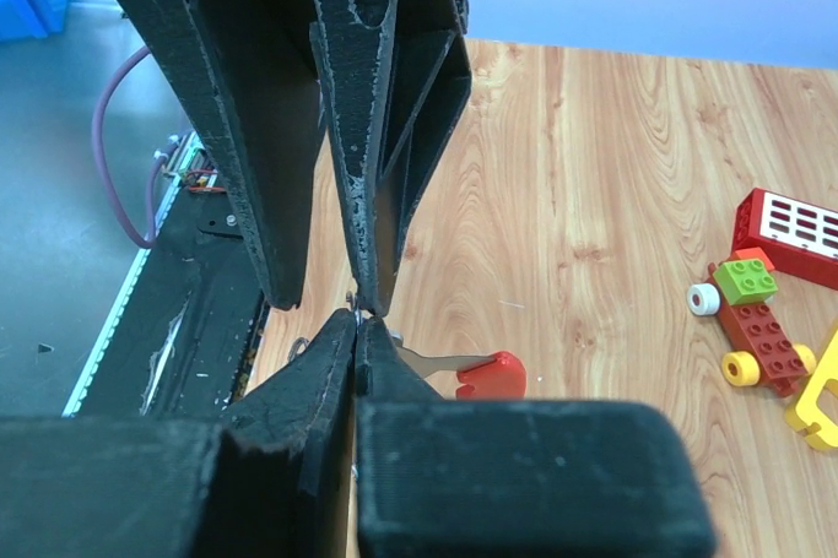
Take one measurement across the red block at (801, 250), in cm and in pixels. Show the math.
True size ≈ 6.9 cm
Endpoints: (794, 275), (814, 206)
Apparent size = √((814 − 794)² + (275 − 206)²) = 72 px
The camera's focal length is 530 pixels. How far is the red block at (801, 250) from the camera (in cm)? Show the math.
Distance = focal length × true size ÷ apparent size = 530 × 6.9 ÷ 72 = 50.8 cm
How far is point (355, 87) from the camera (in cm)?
11.4
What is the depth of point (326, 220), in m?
0.526
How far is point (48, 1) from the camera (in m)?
0.677
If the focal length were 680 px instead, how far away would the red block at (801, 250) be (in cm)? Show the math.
Distance = focal length × true size ÷ apparent size = 680 × 6.9 ÷ 72 = 65.2 cm
